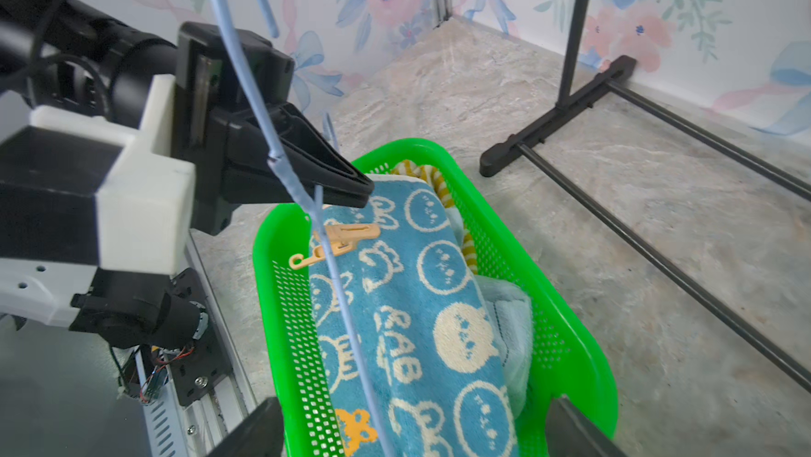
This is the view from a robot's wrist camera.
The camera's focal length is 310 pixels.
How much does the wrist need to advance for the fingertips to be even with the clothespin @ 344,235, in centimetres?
The remaining forward travel before the fingers are even with the clothespin @ 344,235 is 16.6 cm.
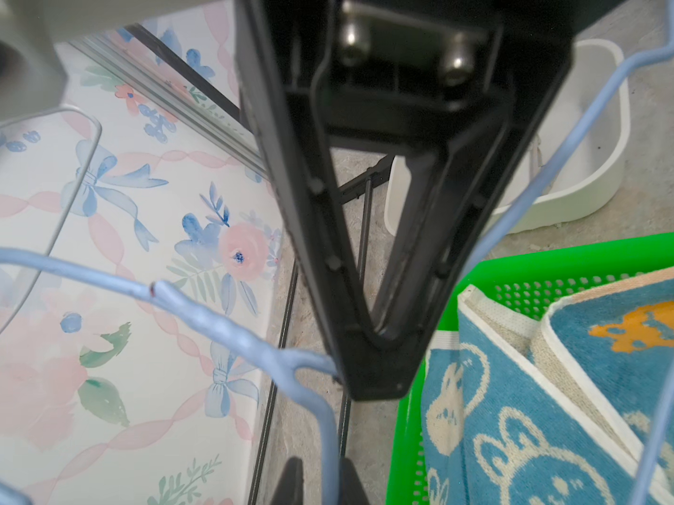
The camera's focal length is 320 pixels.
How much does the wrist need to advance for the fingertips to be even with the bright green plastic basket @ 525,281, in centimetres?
The remaining forward travel before the fingers are even with the bright green plastic basket @ 525,281 is 16.5 cm.
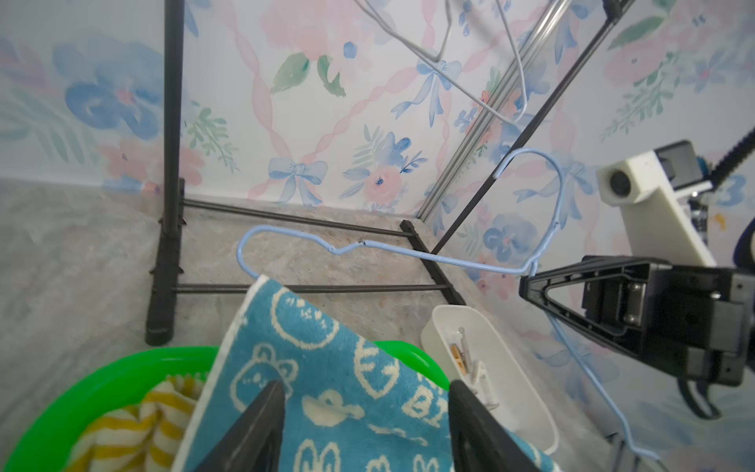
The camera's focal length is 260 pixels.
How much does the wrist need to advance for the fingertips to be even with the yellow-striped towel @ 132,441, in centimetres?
The remaining forward travel before the fingers are even with the yellow-striped towel @ 132,441 is 4.6 cm.
